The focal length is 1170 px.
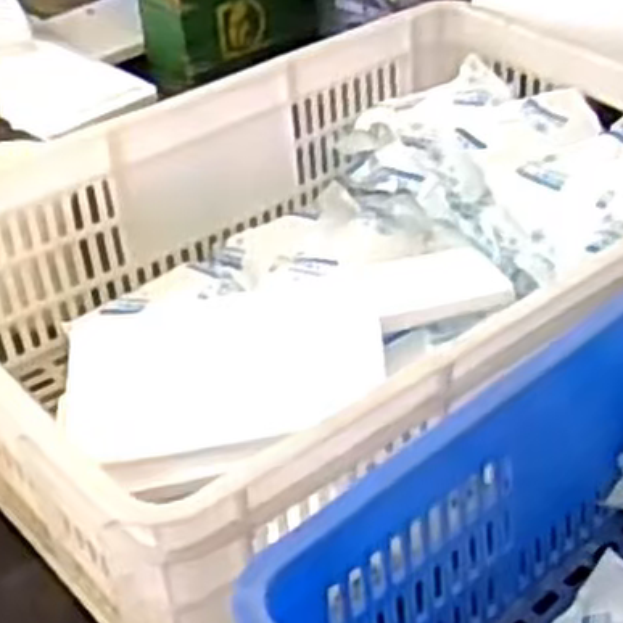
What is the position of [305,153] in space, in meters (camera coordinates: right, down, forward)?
(-0.005, -0.143, 1.065)

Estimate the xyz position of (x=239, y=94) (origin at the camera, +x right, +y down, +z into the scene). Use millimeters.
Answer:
(-60, -183, 994)

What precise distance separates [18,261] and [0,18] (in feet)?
2.206

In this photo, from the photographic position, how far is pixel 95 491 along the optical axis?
637 millimetres

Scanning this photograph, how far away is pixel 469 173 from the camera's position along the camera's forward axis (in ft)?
3.114

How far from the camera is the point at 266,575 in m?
0.548

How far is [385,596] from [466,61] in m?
0.583

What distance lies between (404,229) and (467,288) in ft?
0.589

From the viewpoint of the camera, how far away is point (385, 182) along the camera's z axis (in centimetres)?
104.1

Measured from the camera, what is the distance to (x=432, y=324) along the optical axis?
2.821 ft

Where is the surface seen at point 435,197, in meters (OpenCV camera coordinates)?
(0.106, -0.097, 0.995)

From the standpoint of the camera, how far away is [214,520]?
61.7 cm

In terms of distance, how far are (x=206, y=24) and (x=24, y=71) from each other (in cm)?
22.5

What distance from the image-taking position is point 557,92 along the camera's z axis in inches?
39.25

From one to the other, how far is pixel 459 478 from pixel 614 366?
149 millimetres

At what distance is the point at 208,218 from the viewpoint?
1028mm

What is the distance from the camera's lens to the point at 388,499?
60.8cm

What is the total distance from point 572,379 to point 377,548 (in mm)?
170
